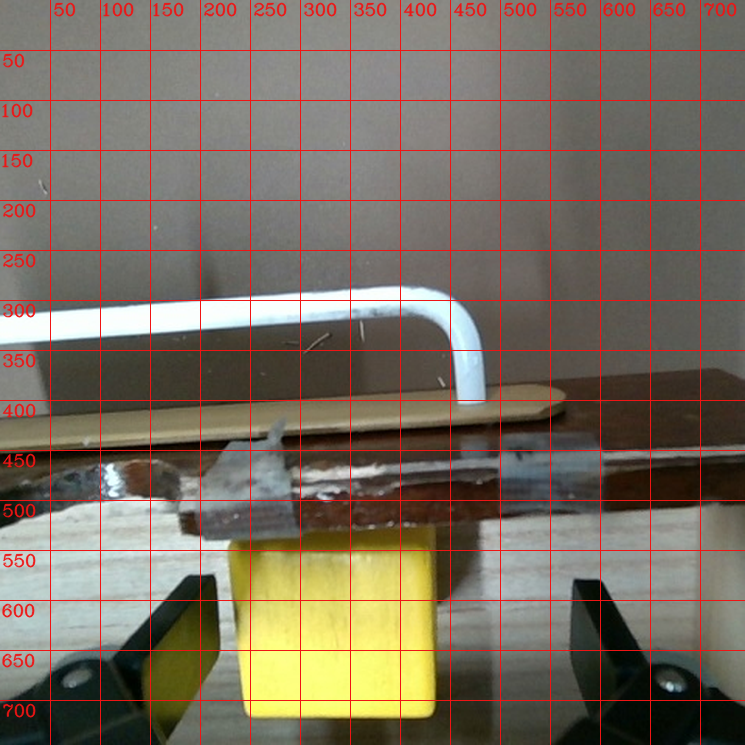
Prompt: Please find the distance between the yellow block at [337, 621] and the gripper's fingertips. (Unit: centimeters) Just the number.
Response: 2.2

